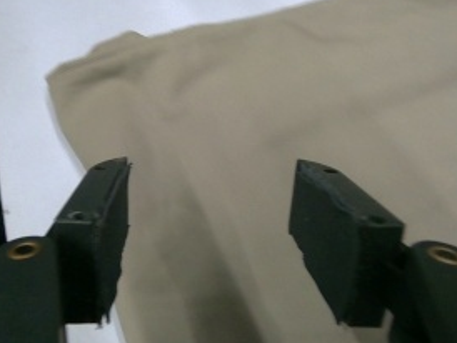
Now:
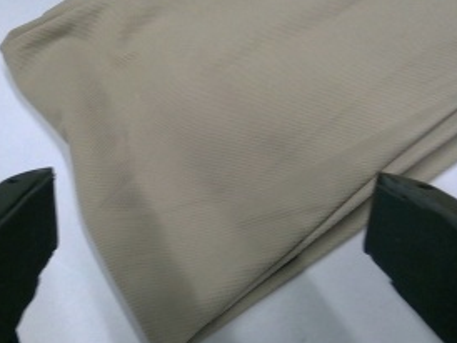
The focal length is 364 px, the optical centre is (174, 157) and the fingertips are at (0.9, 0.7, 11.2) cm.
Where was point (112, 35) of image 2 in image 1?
[165, 85]
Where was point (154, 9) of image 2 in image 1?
[213, 63]
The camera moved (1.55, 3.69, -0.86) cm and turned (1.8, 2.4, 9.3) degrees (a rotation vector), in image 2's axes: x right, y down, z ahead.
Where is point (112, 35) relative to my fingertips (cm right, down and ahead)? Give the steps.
Same point in image 1: (165, 85)
Lens distortion: small
Corrected for the turn = (165, 85) rotated by (-1.8, -2.4, -9.3) degrees = (139, 100)
Disparity in y = 100 - 35 = 65 px
Pixels from centre = 100 - 157 = -57 px
Depth = (focal length * move down - pixels from centre * move ahead) / disparity = (364 * 3.69 - (-57) * (-0.86)) / 65 = (1343.16 - 49.02) / 65 = 1294.14 / 65 = 19.9 cm
Right of the camera = (x - centre x) * depth / focal length = (112 - 174) * 19.9 / 364 = -3.4 cm
Down from the camera = (y - centre y) * depth / focal length = (35 - 157) * 19.9 / 364 = -6.7 cm
Offset = (right, down, depth) - fingertips = (-3.4, -6.7, 19.9) - (0.9, 0.7, 11.2) = (-4.3, -7.4, 8.7) cm
Would the fingertips close on that exact spot? no
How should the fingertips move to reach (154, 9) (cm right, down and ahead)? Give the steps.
Same point in image 1: (213, 63)
Lens distortion: small
Corrected for the turn = (213, 63) rotated by (-1.8, -2.4, -9.3) degrees = (183, 72)
Disparity in y = 72 - 9 = 63 px
Pixels from centre = 72 - 157 = -85 px
Depth = (focal length * move down - pixels from centre * move ahead) / disparity = (364 * 3.69 - (-85) * (-0.86)) / 63 = (1343.16 - 73.1) / 63 = 1270.06 / 63 = 20.2 cm
Right of the camera = (x - centre x) * depth / focal length = (154 - 174) * 20.2 / 364 = -1.1 cm
Down from the camera = (y - centre y) * depth / focal length = (9 - 157) * 20.2 / 364 = -8.2 cm
Offset = (right, down, depth) - fingertips = (-1.1, -8.2, 20.2) - (0.9, 0.7, 11.2) = (-2.0, -8.9, 9.0) cm
Would the fingertips close on that exact spot? no
